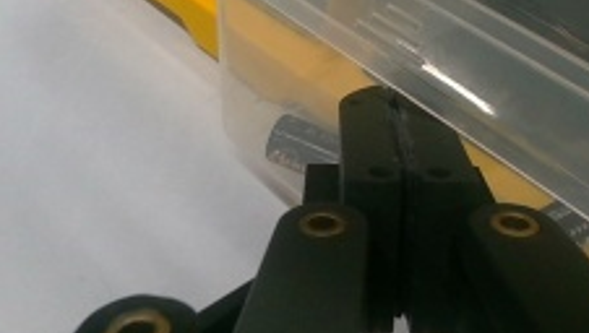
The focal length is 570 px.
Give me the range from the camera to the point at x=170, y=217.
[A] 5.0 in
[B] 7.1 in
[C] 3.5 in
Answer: B
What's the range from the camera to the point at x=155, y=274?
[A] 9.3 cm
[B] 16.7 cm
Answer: B
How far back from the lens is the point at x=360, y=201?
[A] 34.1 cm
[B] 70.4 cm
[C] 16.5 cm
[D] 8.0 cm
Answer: D
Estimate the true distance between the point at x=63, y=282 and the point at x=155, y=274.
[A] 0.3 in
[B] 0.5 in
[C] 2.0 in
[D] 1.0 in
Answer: D
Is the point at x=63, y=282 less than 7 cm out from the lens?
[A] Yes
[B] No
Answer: B
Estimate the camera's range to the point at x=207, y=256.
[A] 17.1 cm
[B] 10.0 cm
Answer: A
